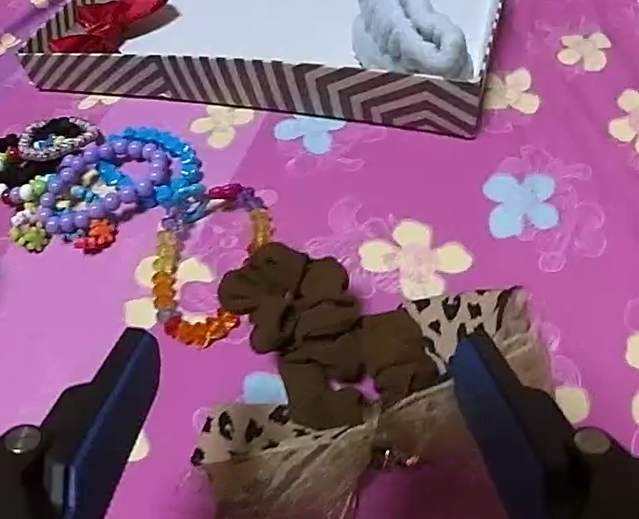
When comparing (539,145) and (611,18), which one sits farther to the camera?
(611,18)

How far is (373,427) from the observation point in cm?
15.2

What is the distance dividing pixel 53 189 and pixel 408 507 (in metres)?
0.232

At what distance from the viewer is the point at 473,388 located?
104 mm

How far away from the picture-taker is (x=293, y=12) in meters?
0.327

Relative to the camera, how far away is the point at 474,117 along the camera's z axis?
0.750 feet

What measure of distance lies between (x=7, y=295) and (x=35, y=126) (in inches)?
4.83

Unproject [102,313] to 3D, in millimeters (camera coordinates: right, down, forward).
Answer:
(-102, 27, 222)

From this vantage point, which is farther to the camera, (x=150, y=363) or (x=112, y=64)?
(x=112, y=64)

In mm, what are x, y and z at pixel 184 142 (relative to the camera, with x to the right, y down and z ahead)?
(-74, -63, 264)

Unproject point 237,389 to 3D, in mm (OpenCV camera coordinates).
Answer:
(-32, 52, 194)

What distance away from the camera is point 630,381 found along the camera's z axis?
0.543ft

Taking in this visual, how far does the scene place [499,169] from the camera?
0.752ft

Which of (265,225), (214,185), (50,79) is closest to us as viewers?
(265,225)

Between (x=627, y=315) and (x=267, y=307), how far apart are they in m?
0.144

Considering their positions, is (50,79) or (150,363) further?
(50,79)

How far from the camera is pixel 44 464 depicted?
7.1cm

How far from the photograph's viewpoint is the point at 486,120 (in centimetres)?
24.6

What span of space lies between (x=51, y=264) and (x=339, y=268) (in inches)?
6.42

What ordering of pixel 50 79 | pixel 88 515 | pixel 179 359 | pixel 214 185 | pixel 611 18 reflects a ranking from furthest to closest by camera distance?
pixel 50 79, pixel 611 18, pixel 214 185, pixel 179 359, pixel 88 515

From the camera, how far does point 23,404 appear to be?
20.1 centimetres

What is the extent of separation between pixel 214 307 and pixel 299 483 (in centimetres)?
9.2

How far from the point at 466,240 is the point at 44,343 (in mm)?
203
